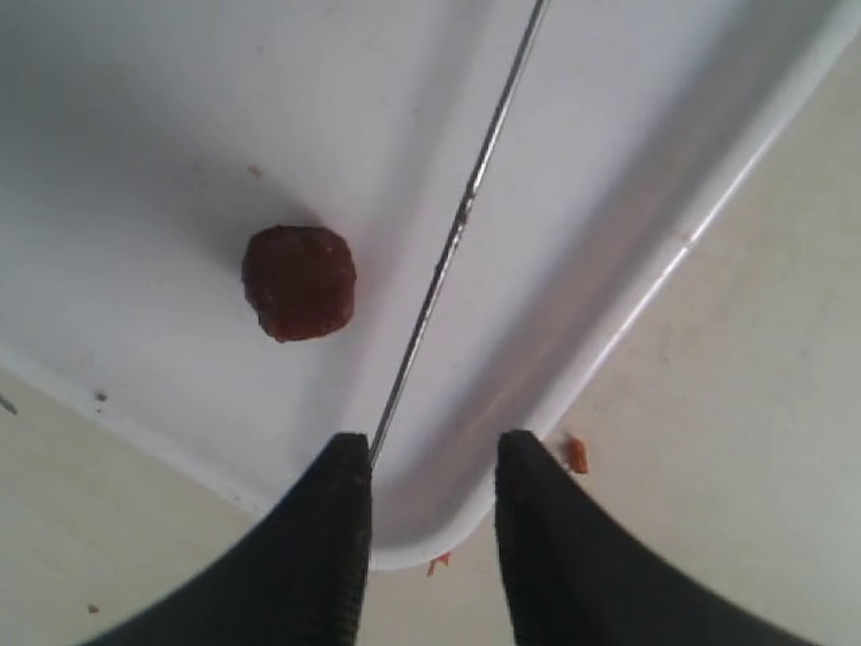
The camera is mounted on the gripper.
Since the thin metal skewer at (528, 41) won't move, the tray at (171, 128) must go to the right in the image to meet it.
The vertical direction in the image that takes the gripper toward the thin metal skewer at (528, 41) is up.
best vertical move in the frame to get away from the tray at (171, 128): down
